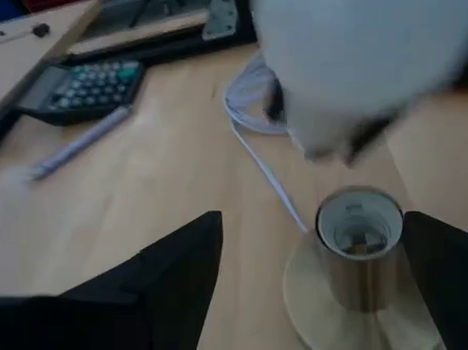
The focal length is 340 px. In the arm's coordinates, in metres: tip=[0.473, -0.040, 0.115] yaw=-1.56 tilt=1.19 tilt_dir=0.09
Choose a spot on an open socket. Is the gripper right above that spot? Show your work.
Open socket: pixel (359, 242)
Spot straight below the gripper: (337, 338)
Offset right in the picture ~ 0.016 m
Offset up in the picture ~ 0.021 m
Picture right, in the arm's axes = (cos(yaw), sin(yaw)) = (cos(-1.56), sin(-1.56)) = (0.011, -1.000)
Picture up, in the arm's axes = (-sin(yaw), cos(yaw)) = (1.000, 0.011)
Move = offset right * picture right + offset up * picture up = 0.016 * (0.011, -1.000) + 0.021 * (1.000, 0.011) = (0.021, -0.016) m
Goal = tip + move = (0.473, -0.040) + (0.021, -0.016) = (0.494, -0.056) m
Distance to move = sqrt(0.021**2 + (-0.016)**2) = 0.026 m
Lined up (within 0.02 m)? 0.026 >= 0.02, so no
